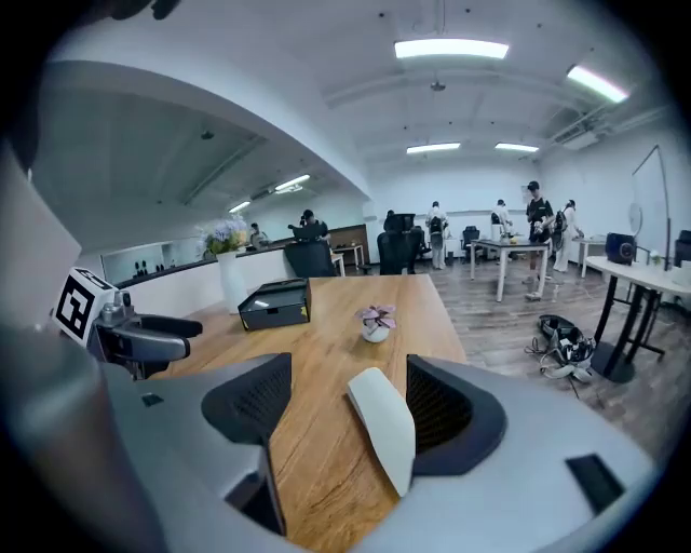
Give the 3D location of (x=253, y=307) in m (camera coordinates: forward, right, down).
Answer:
(0.448, -0.282, 0.093)

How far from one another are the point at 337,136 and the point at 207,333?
3.461 metres

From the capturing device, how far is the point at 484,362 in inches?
36.69

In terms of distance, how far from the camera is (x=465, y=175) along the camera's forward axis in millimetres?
3556

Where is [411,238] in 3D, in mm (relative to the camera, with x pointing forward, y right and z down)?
(1434, 599, -355)

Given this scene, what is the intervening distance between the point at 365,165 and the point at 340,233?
2243 millimetres

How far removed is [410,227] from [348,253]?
3.698 meters

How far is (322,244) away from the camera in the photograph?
1537 millimetres

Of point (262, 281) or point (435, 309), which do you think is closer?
point (435, 309)

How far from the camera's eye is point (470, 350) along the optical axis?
1098mm

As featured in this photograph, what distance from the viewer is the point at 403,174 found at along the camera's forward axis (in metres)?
4.186

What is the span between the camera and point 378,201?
467.8cm

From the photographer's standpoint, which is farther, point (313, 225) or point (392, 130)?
point (392, 130)

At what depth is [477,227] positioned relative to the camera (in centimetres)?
383.3

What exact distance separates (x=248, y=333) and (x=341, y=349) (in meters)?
0.286

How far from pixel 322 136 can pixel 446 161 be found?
3.780m

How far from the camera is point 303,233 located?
1.325m

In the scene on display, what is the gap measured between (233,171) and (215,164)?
0.566m

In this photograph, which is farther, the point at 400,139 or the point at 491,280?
the point at 400,139

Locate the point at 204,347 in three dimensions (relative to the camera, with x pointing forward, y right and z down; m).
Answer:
(0.344, -0.392, 0.195)

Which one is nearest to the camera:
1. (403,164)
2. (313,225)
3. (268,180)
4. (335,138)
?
(313,225)

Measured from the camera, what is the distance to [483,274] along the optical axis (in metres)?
2.795

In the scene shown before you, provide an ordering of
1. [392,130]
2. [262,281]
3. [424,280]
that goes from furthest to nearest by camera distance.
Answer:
[392,130] → [262,281] → [424,280]
